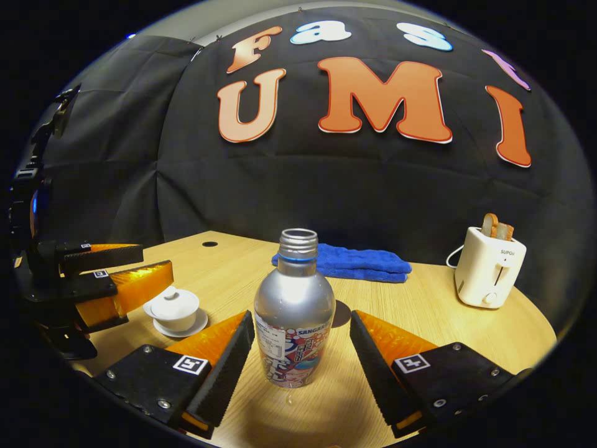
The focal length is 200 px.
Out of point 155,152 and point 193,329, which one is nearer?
point 193,329

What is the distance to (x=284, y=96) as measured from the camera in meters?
0.485

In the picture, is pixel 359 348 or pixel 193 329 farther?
pixel 193 329

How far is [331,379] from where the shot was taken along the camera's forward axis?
15.6 cm

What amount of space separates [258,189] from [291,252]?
1.722 ft

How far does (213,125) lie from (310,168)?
17.19 inches

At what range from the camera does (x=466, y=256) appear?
1.056ft

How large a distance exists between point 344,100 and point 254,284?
21.50 inches

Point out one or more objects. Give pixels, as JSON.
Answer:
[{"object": "upright water bottle", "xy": [293, 310]}]

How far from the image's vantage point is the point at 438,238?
1.446 ft

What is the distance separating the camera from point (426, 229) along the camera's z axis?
0.450m

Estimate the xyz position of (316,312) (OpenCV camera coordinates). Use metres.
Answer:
(0.011, 0.062, 0.113)

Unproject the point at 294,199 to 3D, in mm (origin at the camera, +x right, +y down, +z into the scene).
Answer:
(-12, -81, 575)

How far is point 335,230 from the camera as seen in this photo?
1.816 ft

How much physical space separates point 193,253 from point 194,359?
528 mm

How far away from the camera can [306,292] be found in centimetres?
11.7

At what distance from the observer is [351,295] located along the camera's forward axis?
1.158 ft

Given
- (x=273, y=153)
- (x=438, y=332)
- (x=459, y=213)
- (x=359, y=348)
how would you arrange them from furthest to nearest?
(x=273, y=153), (x=459, y=213), (x=438, y=332), (x=359, y=348)
